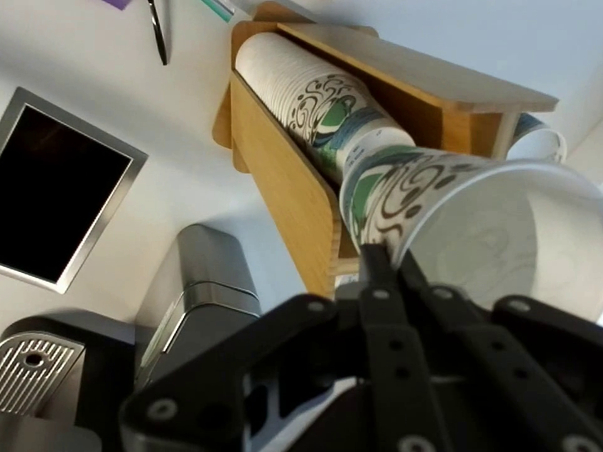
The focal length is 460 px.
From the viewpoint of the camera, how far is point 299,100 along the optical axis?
397mm

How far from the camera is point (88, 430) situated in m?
0.71

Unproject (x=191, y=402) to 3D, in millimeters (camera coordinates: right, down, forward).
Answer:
(-21, 33, 87)

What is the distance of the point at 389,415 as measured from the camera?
75mm

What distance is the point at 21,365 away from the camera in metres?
0.76

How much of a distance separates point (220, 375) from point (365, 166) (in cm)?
15.1

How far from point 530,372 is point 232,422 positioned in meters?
0.06

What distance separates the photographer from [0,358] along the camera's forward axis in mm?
751

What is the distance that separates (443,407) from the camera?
0.288 feet

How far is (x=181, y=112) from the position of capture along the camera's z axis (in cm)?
68.3

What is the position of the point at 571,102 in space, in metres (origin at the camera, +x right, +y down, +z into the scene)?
(0.522, -0.239, 0.896)

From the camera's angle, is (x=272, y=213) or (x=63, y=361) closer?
(x=272, y=213)

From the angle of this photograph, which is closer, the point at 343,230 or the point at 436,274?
the point at 436,274

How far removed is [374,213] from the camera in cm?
18.7

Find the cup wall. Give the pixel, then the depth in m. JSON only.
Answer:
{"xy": [415, 188], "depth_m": 0.172}

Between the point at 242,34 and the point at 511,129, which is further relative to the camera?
the point at 242,34

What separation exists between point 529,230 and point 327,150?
0.18 m

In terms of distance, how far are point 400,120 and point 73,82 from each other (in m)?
0.46
